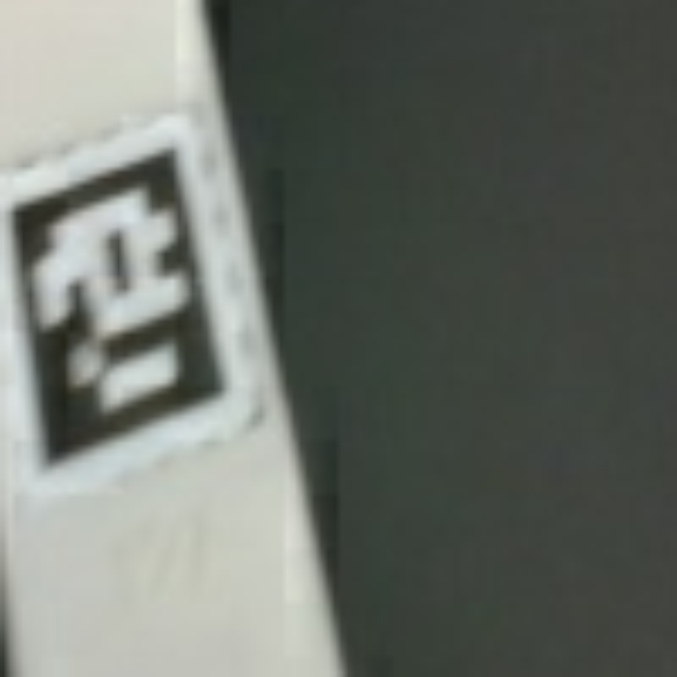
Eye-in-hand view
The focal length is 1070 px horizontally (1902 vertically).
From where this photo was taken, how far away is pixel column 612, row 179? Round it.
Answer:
Its depth is about 6 inches.
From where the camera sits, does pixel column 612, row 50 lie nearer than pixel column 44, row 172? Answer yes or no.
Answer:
No.
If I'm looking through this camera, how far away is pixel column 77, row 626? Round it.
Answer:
Roughly 4 inches.
